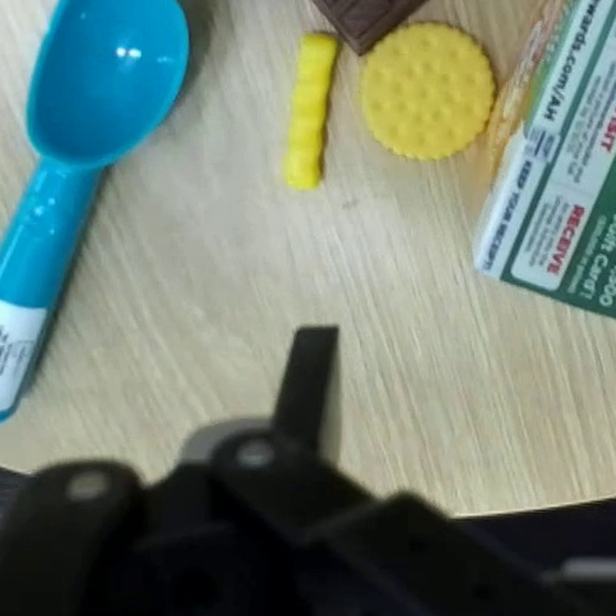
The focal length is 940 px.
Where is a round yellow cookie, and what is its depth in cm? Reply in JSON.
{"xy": [427, 72], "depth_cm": 32.2}
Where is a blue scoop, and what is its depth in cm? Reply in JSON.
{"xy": [110, 68], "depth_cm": 31.2}
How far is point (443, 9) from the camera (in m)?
0.321
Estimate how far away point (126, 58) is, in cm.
31.1
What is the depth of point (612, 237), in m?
0.218
